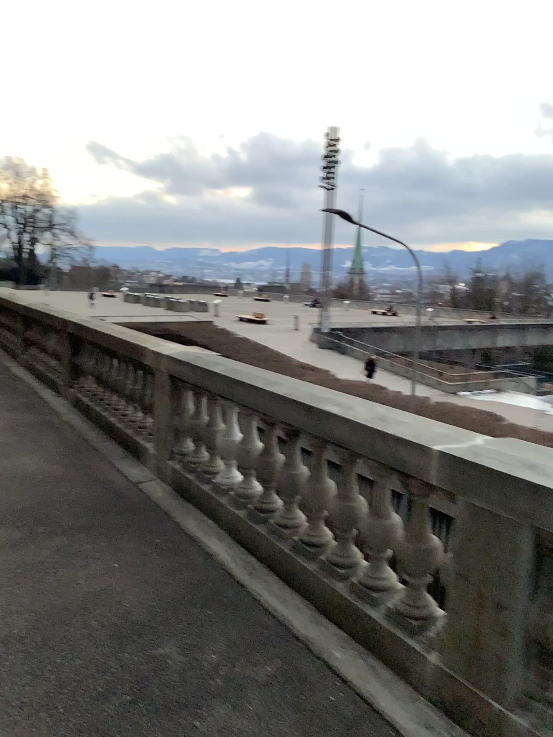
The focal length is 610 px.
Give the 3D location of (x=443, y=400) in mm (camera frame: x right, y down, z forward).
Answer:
(833, 197, 3039)

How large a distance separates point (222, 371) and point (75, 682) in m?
2.07

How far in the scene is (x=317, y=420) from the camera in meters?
3.18

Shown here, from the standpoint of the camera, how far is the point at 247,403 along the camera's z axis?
3.91 m

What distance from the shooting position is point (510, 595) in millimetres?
2152

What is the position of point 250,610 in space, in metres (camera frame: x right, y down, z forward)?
(-0.13, 1.27, 3.12)

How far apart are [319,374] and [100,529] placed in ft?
5.75

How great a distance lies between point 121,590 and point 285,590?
871 mm

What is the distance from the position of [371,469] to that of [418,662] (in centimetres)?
83

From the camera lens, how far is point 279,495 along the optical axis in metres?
3.71

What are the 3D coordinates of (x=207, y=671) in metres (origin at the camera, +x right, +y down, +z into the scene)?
(-0.29, 1.33, 2.62)

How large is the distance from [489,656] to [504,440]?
0.80 metres

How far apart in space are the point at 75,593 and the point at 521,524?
2.25 m

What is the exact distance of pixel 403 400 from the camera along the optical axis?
306 cm

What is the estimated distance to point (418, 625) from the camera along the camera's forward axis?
2.69 metres

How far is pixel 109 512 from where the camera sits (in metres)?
4.23

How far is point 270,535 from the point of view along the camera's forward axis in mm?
3668

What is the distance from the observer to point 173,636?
2.85 m
